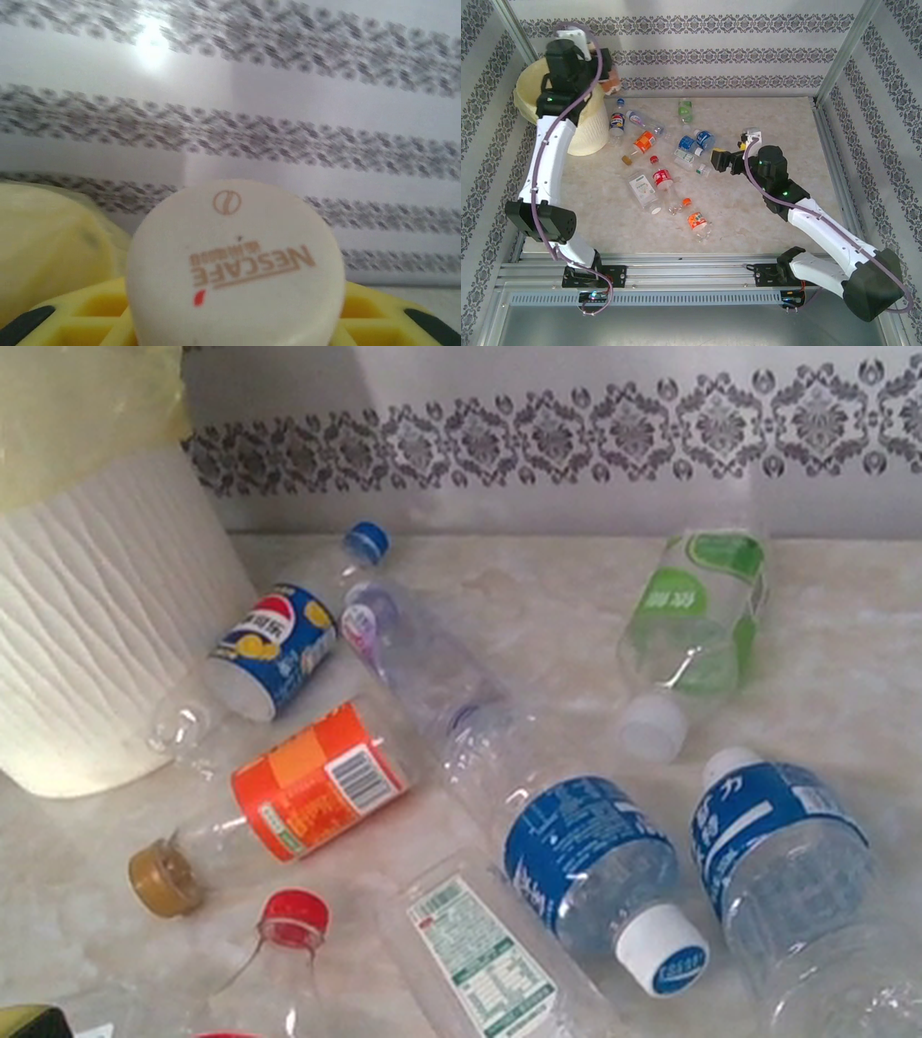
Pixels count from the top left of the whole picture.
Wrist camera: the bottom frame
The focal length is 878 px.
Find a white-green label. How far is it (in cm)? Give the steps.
Location: (525, 987)
Endpoints: (451, 980), (513, 940)
Apparent size = √((513 - 451)² + (980 - 940)²) = 74 px
Physical size ≈ 2.7 cm
Distance = focal length × physical size / apparent size = 878 × 2.7 / 74 = 32.0 cm
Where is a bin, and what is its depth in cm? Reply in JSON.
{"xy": [36, 653], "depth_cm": 50.9}
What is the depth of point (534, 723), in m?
0.486
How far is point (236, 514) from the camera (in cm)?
82.3
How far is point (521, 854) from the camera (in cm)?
36.7
